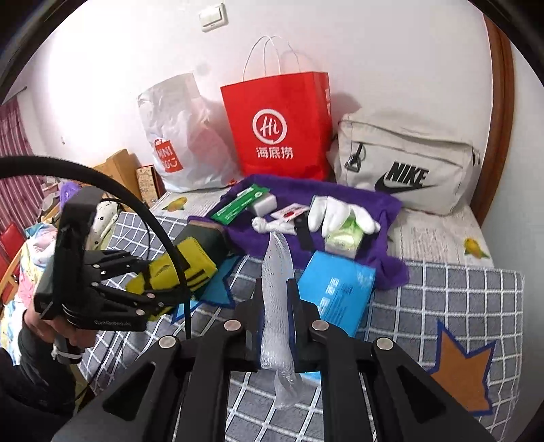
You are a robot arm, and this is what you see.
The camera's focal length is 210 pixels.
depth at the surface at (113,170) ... 78.8 cm.
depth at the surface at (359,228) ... 33.3 cm.
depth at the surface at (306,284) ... 24.3 cm.
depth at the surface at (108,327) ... 11.9 cm.
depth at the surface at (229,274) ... 34.2 cm.
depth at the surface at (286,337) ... 8.5 cm.
